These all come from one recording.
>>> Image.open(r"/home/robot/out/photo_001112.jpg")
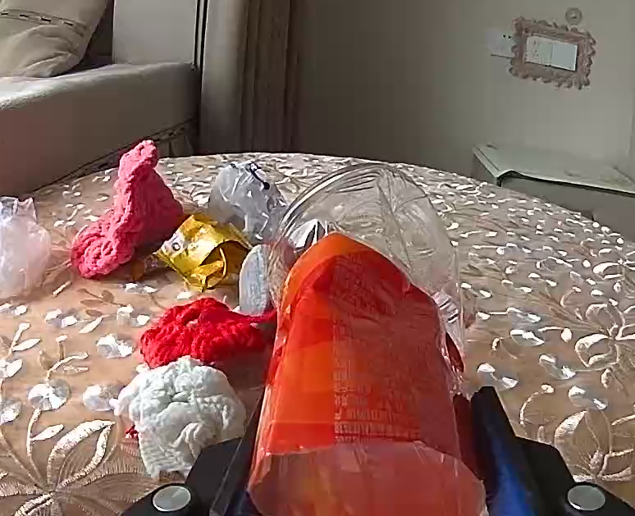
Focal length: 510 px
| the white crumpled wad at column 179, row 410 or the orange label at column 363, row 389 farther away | the white crumpled wad |
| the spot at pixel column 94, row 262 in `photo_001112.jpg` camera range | 352mm |
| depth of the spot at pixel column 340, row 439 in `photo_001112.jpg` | 73mm |
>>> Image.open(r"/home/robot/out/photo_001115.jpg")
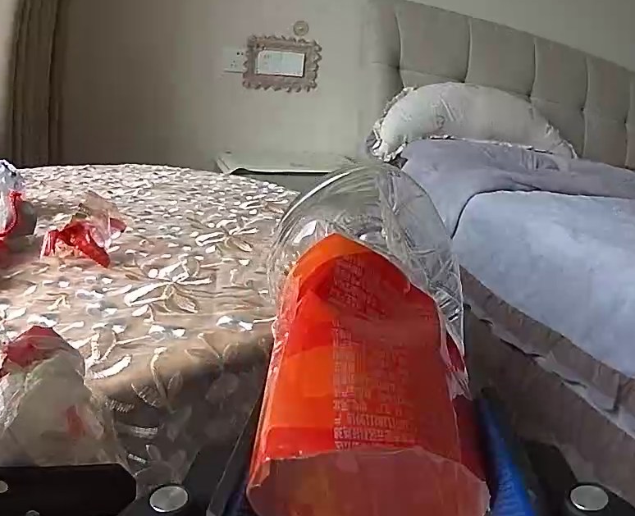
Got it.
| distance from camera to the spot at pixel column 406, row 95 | 1642mm |
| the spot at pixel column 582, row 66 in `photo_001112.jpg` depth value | 1365mm |
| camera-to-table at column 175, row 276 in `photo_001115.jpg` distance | 416mm |
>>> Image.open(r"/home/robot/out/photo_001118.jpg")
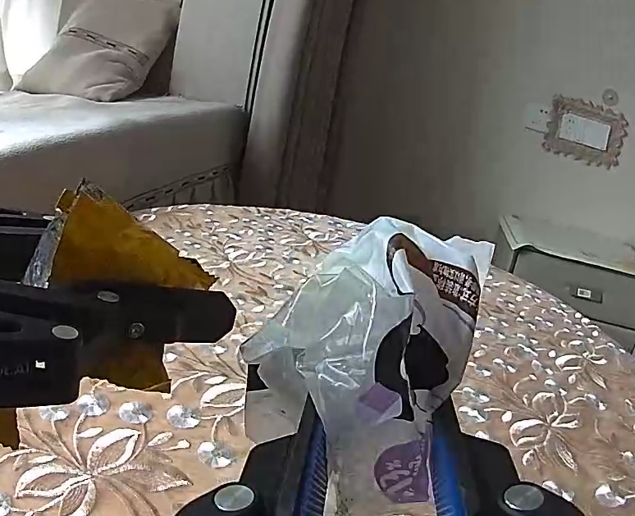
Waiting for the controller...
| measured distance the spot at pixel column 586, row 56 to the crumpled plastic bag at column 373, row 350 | 1656mm |
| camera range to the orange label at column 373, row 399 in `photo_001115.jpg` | 80mm |
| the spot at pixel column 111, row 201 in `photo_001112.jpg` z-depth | 531mm |
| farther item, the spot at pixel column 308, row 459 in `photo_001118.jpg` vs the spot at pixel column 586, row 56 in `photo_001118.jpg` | the spot at pixel column 586, row 56 in `photo_001118.jpg` |
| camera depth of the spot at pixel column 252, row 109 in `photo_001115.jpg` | 1764mm |
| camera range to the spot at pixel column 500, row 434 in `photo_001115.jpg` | 87mm |
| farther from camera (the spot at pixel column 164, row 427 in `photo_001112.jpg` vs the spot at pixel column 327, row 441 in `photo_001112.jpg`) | the spot at pixel column 164, row 427 in `photo_001112.jpg` |
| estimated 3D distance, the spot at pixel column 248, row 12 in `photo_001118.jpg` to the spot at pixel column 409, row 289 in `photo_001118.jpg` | 1269mm |
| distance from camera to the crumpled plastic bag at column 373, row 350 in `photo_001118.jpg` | 99mm |
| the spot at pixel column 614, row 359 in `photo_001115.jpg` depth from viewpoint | 735mm |
